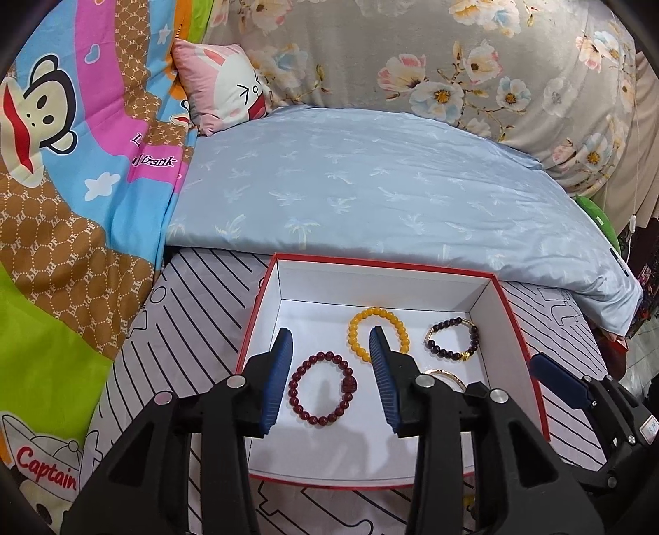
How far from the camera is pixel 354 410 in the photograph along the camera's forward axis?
0.185 metres

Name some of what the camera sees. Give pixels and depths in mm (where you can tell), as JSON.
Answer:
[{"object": "cartoon blanket", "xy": [82, 205]}, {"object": "folded blue quilt", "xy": [370, 185], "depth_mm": 401}, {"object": "dark red bead bracelet", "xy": [293, 387]}, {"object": "yellow bead bracelet", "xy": [377, 310]}, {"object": "bangle", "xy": [448, 375]}, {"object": "pink pillow", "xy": [226, 90], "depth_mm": 571}]

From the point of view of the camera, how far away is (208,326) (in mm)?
230

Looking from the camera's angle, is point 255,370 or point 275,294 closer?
point 255,370

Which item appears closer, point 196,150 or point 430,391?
point 430,391

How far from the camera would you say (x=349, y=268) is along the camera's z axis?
0.231 metres

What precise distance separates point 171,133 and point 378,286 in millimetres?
522

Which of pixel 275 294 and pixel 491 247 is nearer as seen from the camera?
pixel 275 294

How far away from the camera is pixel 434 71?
0.665m

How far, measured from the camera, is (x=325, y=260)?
0.228m

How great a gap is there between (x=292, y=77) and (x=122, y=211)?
0.812 meters

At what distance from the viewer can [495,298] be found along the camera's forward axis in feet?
0.721

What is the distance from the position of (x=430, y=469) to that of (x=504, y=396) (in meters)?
0.040

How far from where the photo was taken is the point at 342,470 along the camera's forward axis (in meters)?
0.147

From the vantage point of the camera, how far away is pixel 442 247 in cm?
29.5

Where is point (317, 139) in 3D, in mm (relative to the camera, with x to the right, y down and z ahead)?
(-30, -317, 570)

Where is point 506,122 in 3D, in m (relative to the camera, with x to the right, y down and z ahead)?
(0.742, -0.608, 0.737)

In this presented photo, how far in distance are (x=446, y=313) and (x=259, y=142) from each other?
53.3 centimetres
